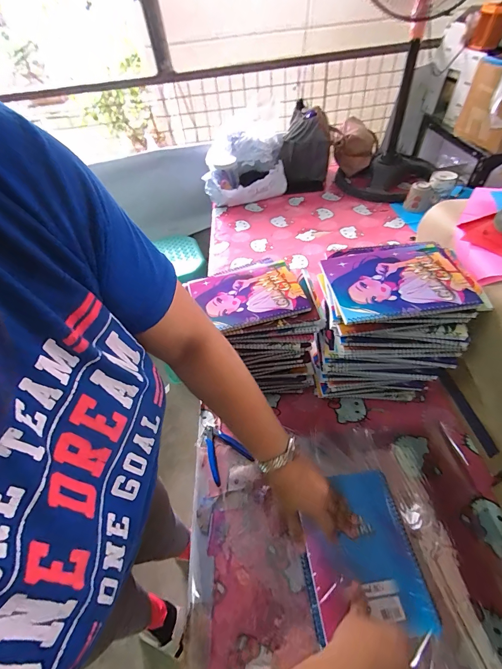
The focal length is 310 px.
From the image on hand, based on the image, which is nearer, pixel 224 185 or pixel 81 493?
pixel 81 493

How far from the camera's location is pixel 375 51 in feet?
3.96

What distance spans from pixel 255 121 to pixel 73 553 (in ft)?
5.05

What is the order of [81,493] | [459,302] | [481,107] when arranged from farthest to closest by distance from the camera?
1. [481,107]
2. [459,302]
3. [81,493]

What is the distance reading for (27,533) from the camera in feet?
0.62

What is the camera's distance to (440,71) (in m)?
1.16

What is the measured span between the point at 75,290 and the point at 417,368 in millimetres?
553

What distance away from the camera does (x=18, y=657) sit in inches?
6.95

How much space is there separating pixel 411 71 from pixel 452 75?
173 millimetres

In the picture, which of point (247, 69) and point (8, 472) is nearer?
point (8, 472)

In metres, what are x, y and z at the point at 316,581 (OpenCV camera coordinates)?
(0.091, 0.344, 0.432)

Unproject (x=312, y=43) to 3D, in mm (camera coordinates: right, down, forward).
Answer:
(398, -1889, 2007)

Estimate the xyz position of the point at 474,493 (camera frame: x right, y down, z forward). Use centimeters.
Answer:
(38.6, 27.3, 53.4)

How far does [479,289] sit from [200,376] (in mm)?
439

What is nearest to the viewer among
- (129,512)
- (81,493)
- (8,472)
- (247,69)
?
(8,472)

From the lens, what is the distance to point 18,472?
19.2 cm

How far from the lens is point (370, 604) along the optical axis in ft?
1.34

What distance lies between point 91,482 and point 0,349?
12.5 cm

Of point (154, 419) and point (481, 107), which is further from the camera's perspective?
point (481, 107)

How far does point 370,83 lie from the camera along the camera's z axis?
1.25 meters

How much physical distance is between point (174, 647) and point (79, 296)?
1.17 metres

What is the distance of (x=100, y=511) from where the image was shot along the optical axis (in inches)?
9.73

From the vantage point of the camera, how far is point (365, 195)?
1234mm
